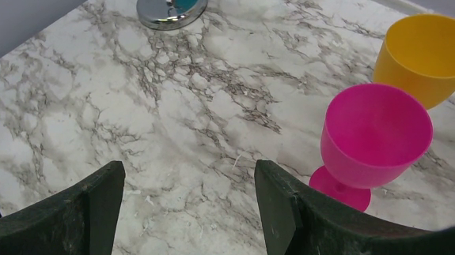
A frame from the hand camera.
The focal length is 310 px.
> In pixel coordinates with the origin at the top-left and y increasing downward, which has the smaller y value: the yellow cup at (415, 62) or the pink plastic cup at (378, 130)?
the yellow cup
> To put the yellow cup at (415, 62) at the image centre by sliding the object itself, should it move right or left?
left
> If you faced the camera, which of your ears, left or right, would be farther from the yellow cup at (415, 62)?
right
